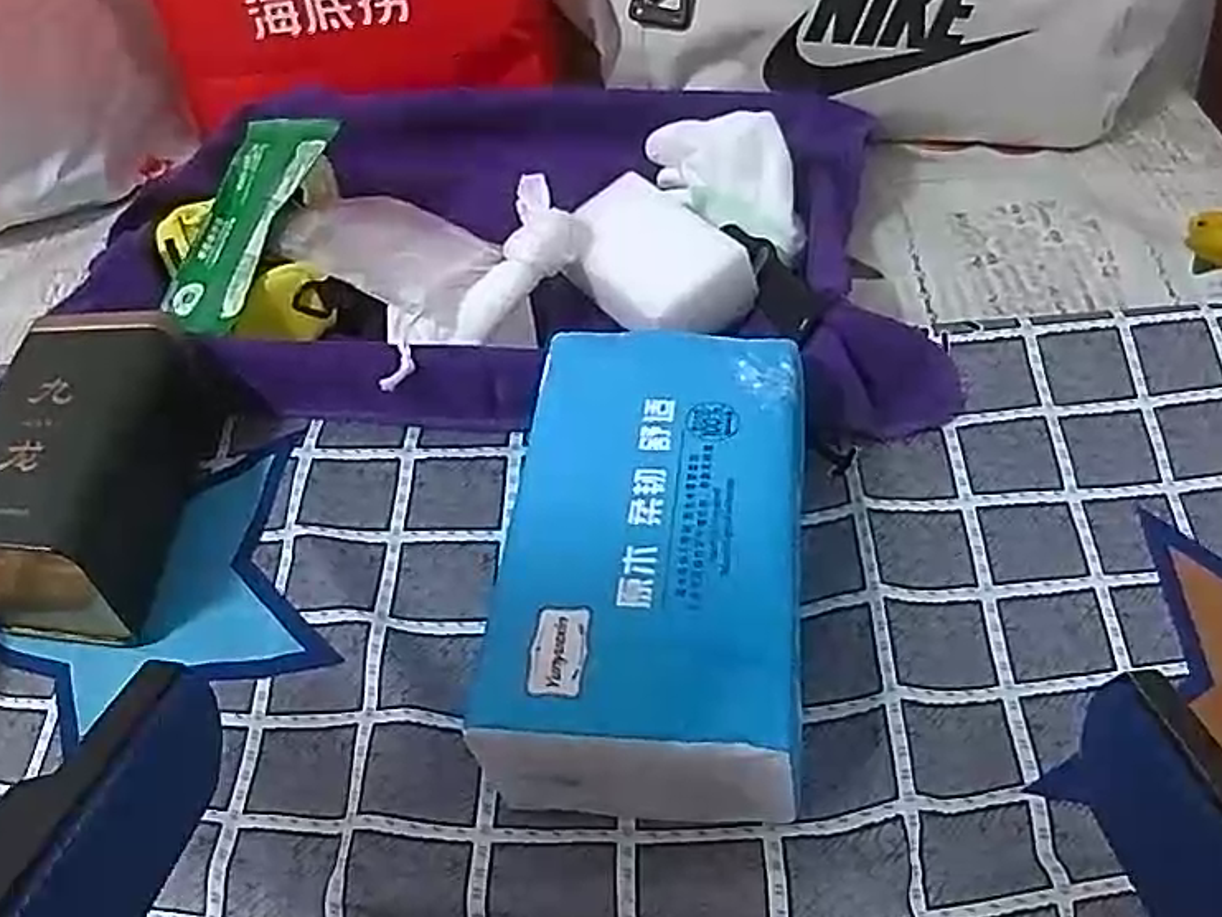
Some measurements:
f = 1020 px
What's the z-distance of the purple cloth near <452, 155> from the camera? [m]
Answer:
Looks like 0.542 m.
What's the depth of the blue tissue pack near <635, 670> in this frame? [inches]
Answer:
Maybe 10.3 in.
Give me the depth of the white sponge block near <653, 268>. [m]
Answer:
0.407 m, roughly.
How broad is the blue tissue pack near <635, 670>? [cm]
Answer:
Maybe 8.6 cm.
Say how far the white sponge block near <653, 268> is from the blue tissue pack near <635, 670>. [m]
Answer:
About 0.189 m, straight-line.
